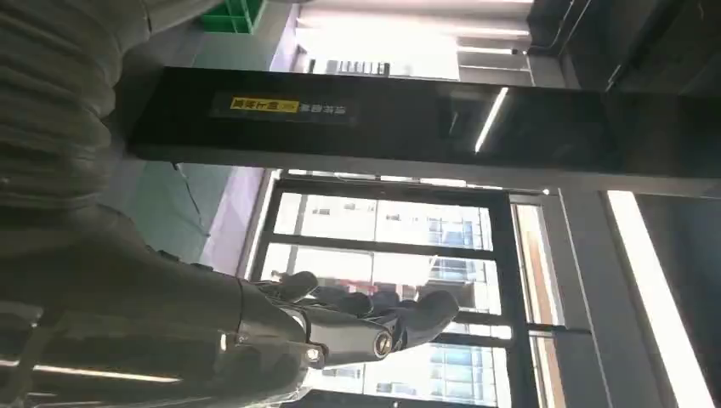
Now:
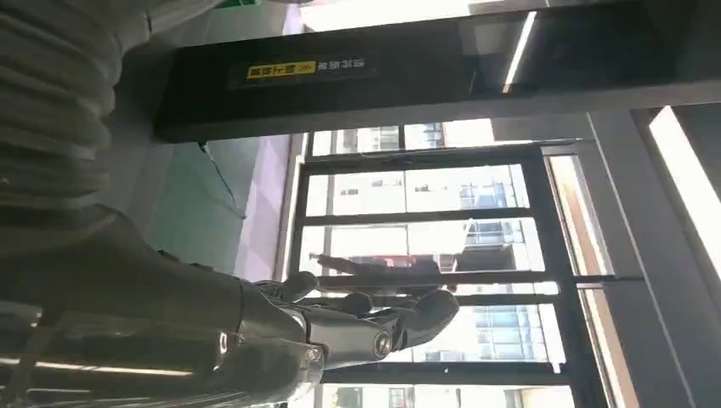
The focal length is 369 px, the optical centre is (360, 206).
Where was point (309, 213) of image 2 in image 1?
[276, 230]
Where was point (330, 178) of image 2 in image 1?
[303, 197]
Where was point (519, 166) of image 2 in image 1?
[486, 210]
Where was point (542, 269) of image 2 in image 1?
[498, 312]
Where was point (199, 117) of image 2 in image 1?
[176, 140]
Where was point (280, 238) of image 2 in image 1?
[244, 252]
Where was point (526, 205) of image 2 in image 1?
[490, 248]
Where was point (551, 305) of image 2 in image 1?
[503, 349]
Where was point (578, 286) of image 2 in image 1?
[530, 333]
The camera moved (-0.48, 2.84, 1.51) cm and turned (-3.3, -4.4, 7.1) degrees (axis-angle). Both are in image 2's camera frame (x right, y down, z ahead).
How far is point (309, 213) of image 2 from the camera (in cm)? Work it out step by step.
Match in image 1: (276, 230)
Lens distortion: small
With the camera's turn undone = (276, 230) rotated by (3.3, 4.4, -7.1) degrees = (308, 217)
Parallax in y = 217 - 213 = 4 px, too small to triangulate
Estimated depth: about 314.3 cm
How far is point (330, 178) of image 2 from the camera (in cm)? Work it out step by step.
Match in image 1: (303, 197)
Lens distortion: small
With the camera's turn undone = (303, 197) rotated by (3.3, 4.4, -7.1) degrees = (330, 181)
Parallax in y = 181 - 178 = 3 px, too small to triangulate
Estimated depth: about 323.3 cm
